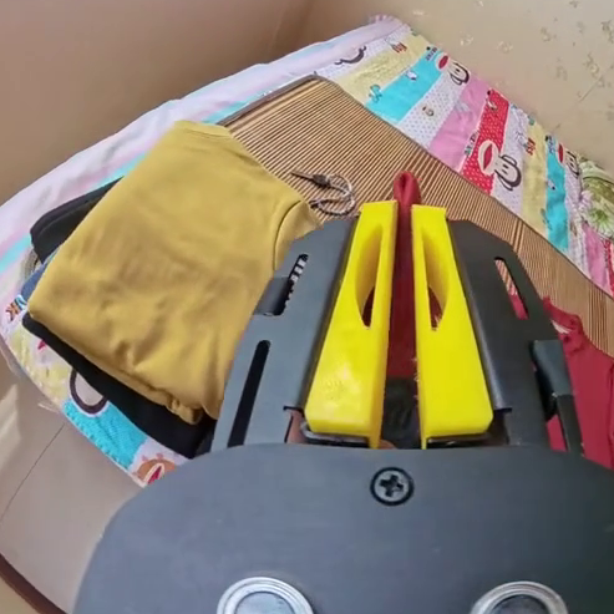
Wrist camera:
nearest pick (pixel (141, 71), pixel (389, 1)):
pixel (141, 71)
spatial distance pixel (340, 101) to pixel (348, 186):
29.8 centimeters
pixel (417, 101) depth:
93.8 centimeters
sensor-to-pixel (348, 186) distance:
69.8 centimeters
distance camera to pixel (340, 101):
80.7 centimeters
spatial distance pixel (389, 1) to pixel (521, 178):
102.4 centimeters
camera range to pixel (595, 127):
102.7 centimeters
